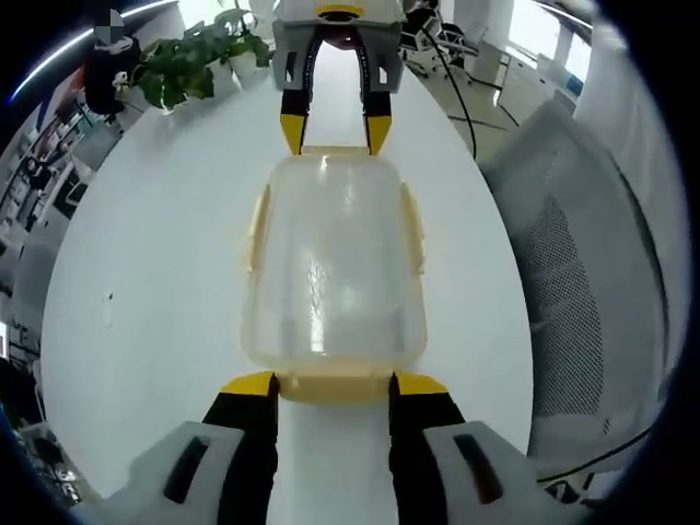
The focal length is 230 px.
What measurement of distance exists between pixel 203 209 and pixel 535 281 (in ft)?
1.628

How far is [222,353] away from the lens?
0.203 meters

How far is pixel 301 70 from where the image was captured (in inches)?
5.07

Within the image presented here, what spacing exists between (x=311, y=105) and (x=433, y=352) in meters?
0.467

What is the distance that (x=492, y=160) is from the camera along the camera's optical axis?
27.4 cm

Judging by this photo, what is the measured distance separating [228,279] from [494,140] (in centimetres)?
219.4

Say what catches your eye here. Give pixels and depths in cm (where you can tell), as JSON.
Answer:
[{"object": "long side latches", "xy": [259, 224]}, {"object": "clear rectangular plastic food container", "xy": [334, 263]}, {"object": "pale yellow latch", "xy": [334, 385], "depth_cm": 10.7}, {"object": "round white counter", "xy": [153, 275], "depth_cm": 24.8}]

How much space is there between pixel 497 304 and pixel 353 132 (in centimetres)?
31.9

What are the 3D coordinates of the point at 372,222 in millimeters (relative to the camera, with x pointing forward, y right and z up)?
(183, 22, 34)

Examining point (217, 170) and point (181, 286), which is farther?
point (217, 170)

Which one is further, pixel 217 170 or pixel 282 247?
pixel 217 170

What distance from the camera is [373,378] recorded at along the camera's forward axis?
10.8 cm

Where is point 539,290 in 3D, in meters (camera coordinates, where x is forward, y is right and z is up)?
(0.250, 0.285, -0.037)

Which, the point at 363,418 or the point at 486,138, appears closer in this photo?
the point at 363,418

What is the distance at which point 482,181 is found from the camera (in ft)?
0.912

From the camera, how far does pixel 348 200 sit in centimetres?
18.4

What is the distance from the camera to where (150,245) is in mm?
270

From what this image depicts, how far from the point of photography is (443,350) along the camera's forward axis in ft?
0.634
